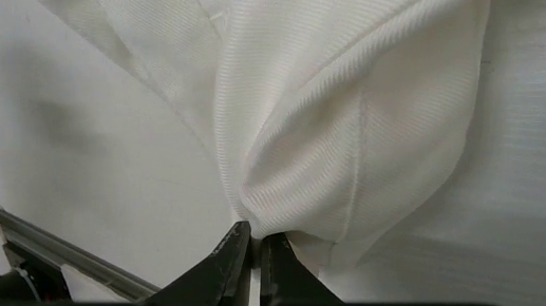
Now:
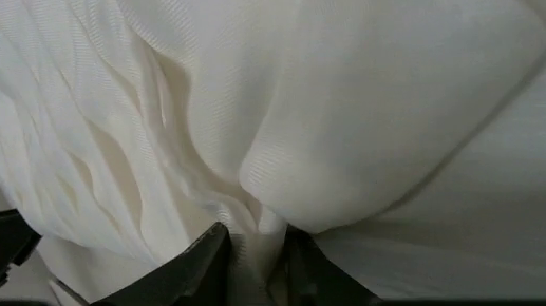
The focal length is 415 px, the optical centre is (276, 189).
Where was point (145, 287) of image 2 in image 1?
on the gripper
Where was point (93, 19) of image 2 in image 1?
out of view
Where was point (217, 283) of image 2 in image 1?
on the gripper
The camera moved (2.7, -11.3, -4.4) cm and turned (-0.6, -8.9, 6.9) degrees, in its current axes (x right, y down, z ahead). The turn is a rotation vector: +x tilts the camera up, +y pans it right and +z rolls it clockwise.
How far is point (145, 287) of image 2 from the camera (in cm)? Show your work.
Match in image 1: it moves with the camera, so can't triangulate
Estimated depth: about 8.8 cm
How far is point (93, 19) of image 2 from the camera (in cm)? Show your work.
Match in image 1: out of view, so can't triangulate
Estimated depth: about 16.6 cm
